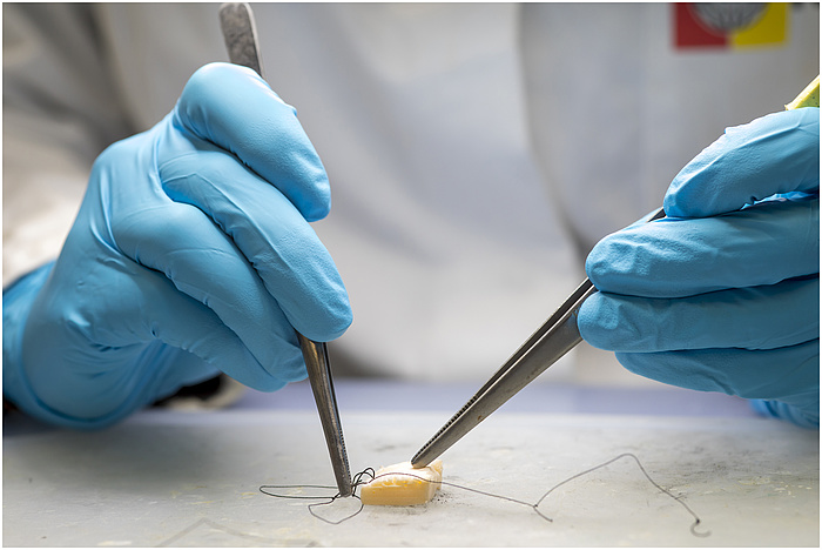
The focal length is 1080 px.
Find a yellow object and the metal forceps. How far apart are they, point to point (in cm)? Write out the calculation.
Yellow object: at (403, 484), depth: about 26.3 cm
Metal forceps: at (538, 348), depth: about 26.4 cm
Gap in the image plane: about 4.7 cm
Depth gap = 26.4 - 26.3 = 0.1 cm
Straight-line distance = sqrt(gap in the image plane^2 + depth gap^2) = sqrt(4.7^2 + 0.1^2) = 4.7 cm
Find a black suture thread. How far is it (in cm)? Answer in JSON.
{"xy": [478, 491], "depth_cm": 27.2}
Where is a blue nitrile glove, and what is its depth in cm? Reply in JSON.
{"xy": [723, 273], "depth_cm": 25.9}
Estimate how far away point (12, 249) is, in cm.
36.1
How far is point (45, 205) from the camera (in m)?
0.385
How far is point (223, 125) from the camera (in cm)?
29.0
